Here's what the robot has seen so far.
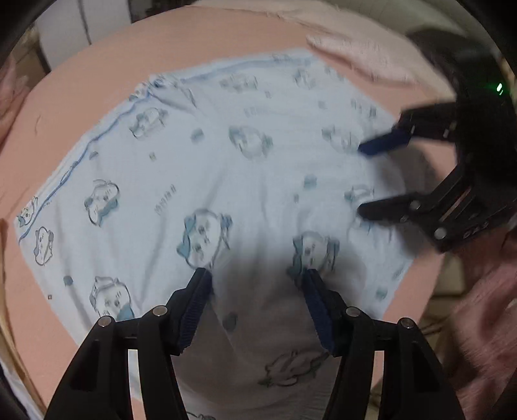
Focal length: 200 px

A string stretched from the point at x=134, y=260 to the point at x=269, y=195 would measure 10.0 centimeters.
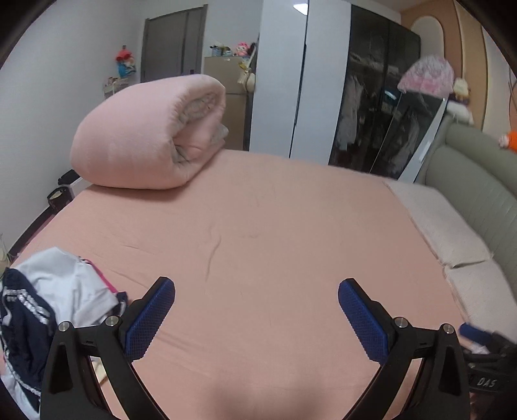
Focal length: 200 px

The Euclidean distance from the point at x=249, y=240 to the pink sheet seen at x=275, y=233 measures 7.6 centimeters.
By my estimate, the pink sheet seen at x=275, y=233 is 51.8 centimeters from the camera.
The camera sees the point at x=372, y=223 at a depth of 58.8 centimeters.
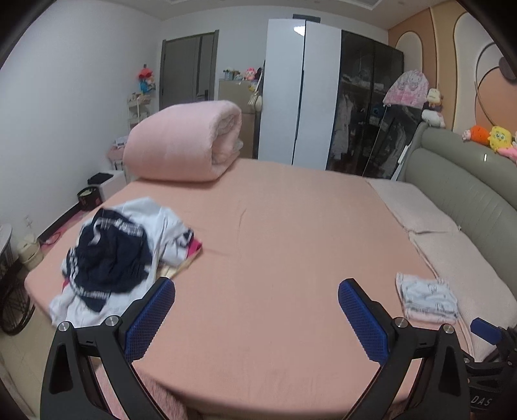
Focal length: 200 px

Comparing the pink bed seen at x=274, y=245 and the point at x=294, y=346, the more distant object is the pink bed seen at x=274, y=245.
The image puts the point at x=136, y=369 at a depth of 24.0 centimeters.
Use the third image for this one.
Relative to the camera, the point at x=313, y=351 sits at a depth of 31.3 centimeters.
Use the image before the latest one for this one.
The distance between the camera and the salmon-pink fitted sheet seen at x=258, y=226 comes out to 53.5 centimeters.
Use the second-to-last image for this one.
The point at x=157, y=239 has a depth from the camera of 45.9 centimeters.
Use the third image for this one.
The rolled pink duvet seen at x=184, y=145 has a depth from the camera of 79.5 centimeters.
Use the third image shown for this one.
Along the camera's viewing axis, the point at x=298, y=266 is 51.0 centimeters out.
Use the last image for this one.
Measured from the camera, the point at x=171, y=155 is 81.4 centimeters away.
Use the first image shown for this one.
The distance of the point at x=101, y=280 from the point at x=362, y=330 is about 15.7 centimeters.
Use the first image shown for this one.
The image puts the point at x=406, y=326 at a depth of 5.5 centimeters.
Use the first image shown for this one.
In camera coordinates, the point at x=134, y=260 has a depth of 11.1 centimeters.
